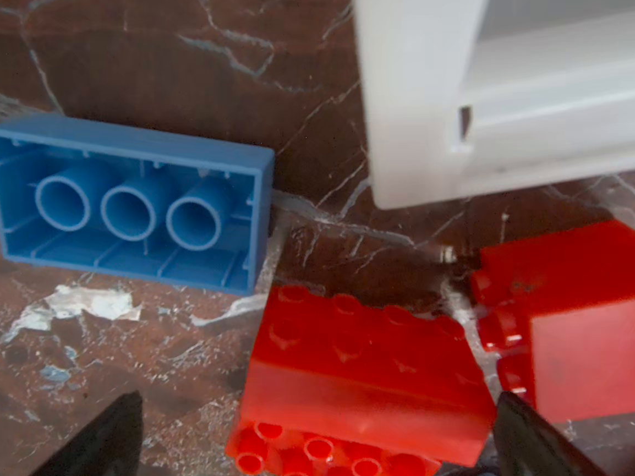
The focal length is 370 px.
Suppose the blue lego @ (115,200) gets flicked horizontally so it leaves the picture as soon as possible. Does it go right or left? left
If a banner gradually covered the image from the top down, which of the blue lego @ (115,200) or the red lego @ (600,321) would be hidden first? the blue lego
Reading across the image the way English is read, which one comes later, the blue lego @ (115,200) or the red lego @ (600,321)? the red lego
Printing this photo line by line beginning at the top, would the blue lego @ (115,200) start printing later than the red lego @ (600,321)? no
